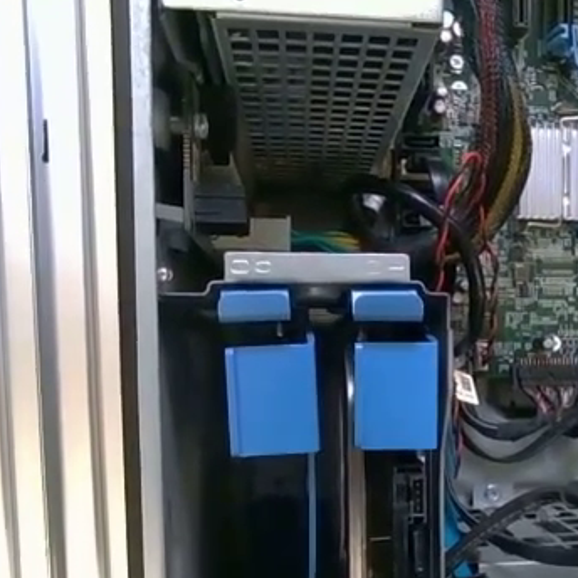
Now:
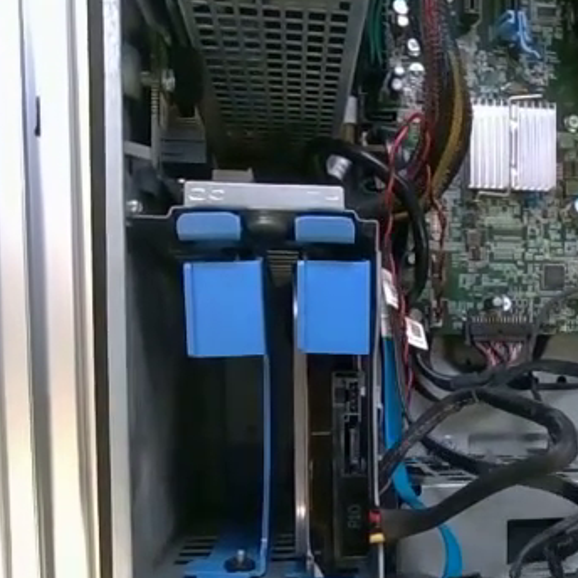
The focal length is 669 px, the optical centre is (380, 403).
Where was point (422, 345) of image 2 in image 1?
[472, 399]
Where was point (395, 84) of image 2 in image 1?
[438, 106]
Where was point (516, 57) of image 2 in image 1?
[567, 74]
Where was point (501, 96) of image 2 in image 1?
[551, 117]
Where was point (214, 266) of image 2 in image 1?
[260, 350]
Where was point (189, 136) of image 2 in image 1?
[226, 192]
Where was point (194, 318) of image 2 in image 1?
[236, 411]
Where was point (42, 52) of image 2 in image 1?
[51, 73]
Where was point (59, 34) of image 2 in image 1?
[69, 53]
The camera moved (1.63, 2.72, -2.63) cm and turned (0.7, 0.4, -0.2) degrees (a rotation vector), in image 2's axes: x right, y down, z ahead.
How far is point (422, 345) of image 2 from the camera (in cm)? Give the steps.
Match in image 1: (472, 399)
Lens distortion: small
Without the rotation = (472, 399) rotated by (-0.7, -0.4, 0.2) degrees = (467, 407)
Disparity in y = 407 - 345 = 62 px
Pixels from centre = 407 - 403 = 4 px
Depth = (focal length × move down - pixels from centre × move ahead) / disparity = (669 × 2.72 - 4 × (-2.63)) / 62 = (1819.68 - (-10.52)) / 62 = 1830.2 / 62 = 29.5 cm
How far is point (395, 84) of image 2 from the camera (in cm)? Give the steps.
Match in image 1: (438, 106)
Lens distortion: small
Without the rotation = (438, 106) rotated by (-0.7, -0.4, 0.2) degrees = (434, 116)
Disparity in x = 434 - 395 = 39 px
Pixels from centre = 434 - 380 = 54 px
Depth = (focal length × move right - pixels from centre × move ahead) / disparity = (669 × 1.63 - 54 × (-2.63)) / 39 = (1090.47 - (-142.02)) / 39 = 1232.49 / 39 = 31.6 cm
